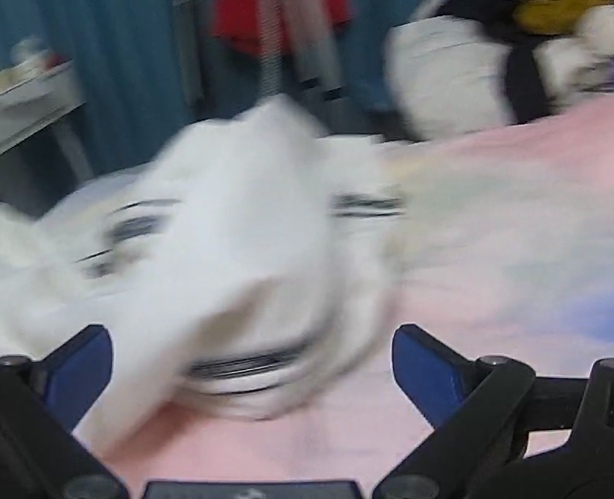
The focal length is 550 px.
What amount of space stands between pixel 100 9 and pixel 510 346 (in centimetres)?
170.4

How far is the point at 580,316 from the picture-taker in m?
0.362

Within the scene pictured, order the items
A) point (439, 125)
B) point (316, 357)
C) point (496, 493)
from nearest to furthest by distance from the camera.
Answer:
point (496, 493)
point (316, 357)
point (439, 125)

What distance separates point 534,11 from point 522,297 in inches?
36.03

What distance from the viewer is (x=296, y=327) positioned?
33.7cm

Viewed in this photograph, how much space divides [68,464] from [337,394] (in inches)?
12.88

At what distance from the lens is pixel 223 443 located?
0.356 metres

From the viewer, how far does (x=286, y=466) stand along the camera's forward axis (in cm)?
33.1

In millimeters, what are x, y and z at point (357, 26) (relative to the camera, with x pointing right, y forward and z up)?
(154, 1472, 638)

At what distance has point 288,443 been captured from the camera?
34.8cm

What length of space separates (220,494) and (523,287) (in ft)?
1.280

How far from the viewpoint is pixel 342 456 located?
329mm

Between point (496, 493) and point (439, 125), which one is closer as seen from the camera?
point (496, 493)

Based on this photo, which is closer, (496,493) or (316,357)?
(496,493)

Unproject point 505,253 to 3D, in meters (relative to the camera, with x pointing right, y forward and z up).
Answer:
(0.168, 0.440, -0.005)

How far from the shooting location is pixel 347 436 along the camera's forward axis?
34.3 cm

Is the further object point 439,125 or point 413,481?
point 439,125

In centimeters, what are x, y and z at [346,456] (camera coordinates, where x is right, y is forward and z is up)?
(2.7, 32.8, -13.2)

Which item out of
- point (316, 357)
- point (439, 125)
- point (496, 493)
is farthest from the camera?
point (439, 125)

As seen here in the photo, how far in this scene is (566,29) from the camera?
1005 mm

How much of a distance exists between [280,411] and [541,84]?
91.3 cm

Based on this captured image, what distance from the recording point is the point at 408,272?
17.72 inches

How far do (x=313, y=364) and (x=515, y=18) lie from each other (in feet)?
3.506
